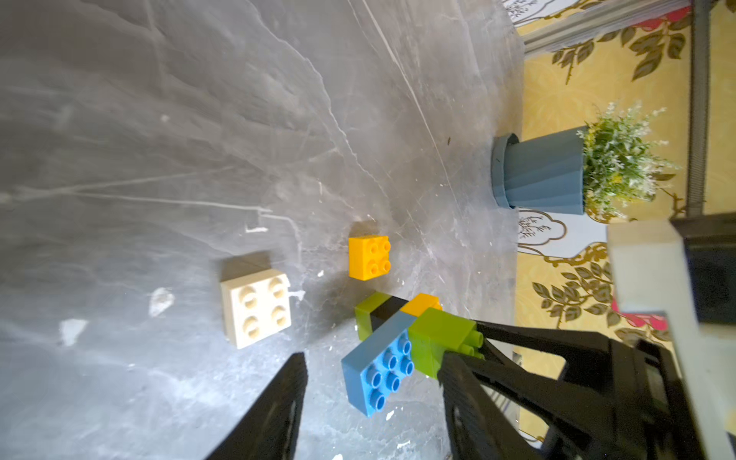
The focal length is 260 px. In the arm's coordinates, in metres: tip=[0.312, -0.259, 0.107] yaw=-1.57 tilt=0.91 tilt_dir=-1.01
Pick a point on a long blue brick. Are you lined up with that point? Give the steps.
Long blue brick: pixel (364, 363)
Going straight down, the gripper lands at: (269, 315)
Offset right in the picture ~ 0.044 m
Offset up in the picture ~ -0.032 m
Picture right, in the arm's axes = (cos(yaw), sin(yaw)) = (cos(-1.57), sin(-1.57)) = (0.001, -1.000)
Picture up, in the arm's axes = (-sin(yaw), cos(yaw)) = (1.000, 0.001)
Move = offset right * picture right + offset up * picture up = 0.044 * (0.001, -1.000) + (-0.032) * (1.000, 0.001) = (-0.032, -0.044) m
New position = tip + move = (0.312, -0.259) + (-0.032, -0.044) = (0.280, -0.303) m
Length of the move = sqrt((-0.032)**2 + (-0.044)**2) = 0.054 m
Lined up (within 0.02 m)? 0.054 >= 0.02, so no
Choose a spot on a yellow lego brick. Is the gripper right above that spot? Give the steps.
Yellow lego brick: pixel (369, 250)
Going straight down, the gripper lands at: (269, 315)
Offset right in the picture ~ 0.081 m
Offset up in the picture ~ 0.028 m
Picture right, in the arm's axes = (cos(yaw), sin(yaw)) = (cos(-1.57), sin(-1.57)) = (0.001, -1.000)
Picture up, in the arm's axes = (-sin(yaw), cos(yaw)) = (1.000, 0.001)
Move = offset right * picture right + offset up * picture up = 0.081 * (0.001, -1.000) + 0.028 * (1.000, 0.001) = (0.028, -0.081) m
New position = tip + move = (0.312, -0.259) + (0.028, -0.081) = (0.340, -0.340) m
Length of the move = sqrt(0.028**2 + (-0.081)**2) = 0.086 m
Lined up (within 0.02 m)? 0.086 >= 0.02, so no
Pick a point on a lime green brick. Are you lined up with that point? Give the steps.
Lime green brick: pixel (379, 298)
Going straight down, the gripper lands at: (269, 315)
Offset right in the picture ~ 0.110 m
Offset up in the picture ~ -0.017 m (measured parallel to the ground, though from here the point appears above the landing spot)
Picture right, in the arm's axes = (cos(yaw), sin(yaw)) = (cos(-1.57), sin(-1.57)) = (0.001, -1.000)
Picture up, in the arm's axes = (-sin(yaw), cos(yaw)) = (1.000, 0.001)
Move = offset right * picture right + offset up * picture up = 0.110 * (0.001, -1.000) + (-0.017) * (1.000, 0.001) = (-0.017, -0.110) m
New position = tip + move = (0.312, -0.259) + (-0.017, -0.110) = (0.295, -0.369) m
Length of the move = sqrt((-0.017)**2 + (-0.110)**2) = 0.111 m
Lined up (within 0.02 m)? 0.111 >= 0.02, so no
